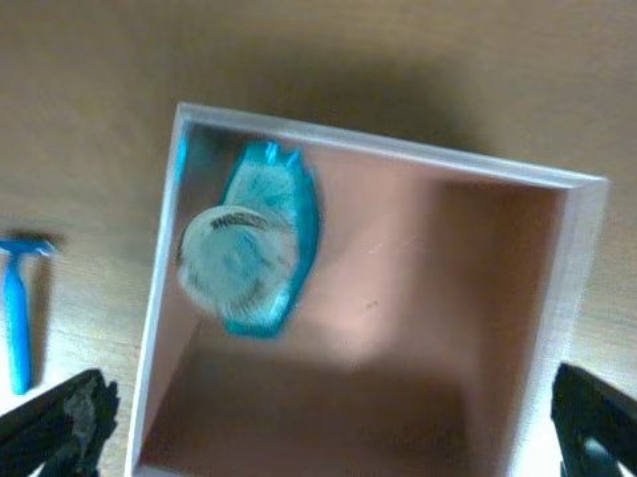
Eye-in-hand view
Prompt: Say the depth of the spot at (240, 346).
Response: It's 30.1 centimeters away.

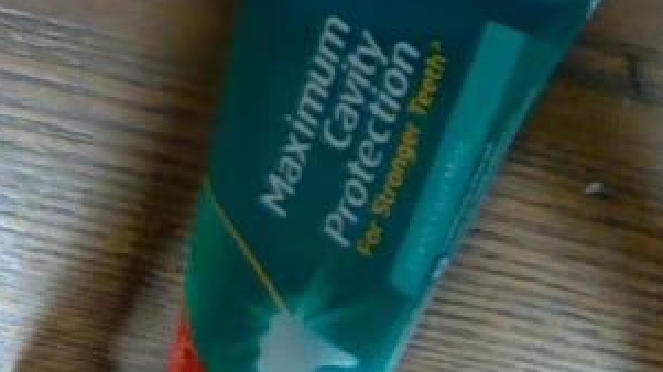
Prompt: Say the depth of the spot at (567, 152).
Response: It's 8.0 centimeters away.

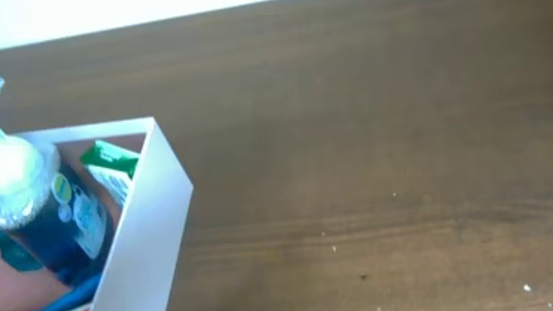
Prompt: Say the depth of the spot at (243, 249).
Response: It's 42.0 centimeters away.

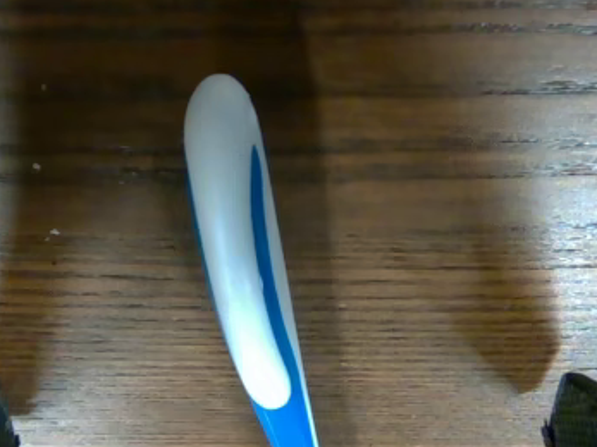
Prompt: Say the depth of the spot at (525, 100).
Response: It's 6.9 centimeters away.

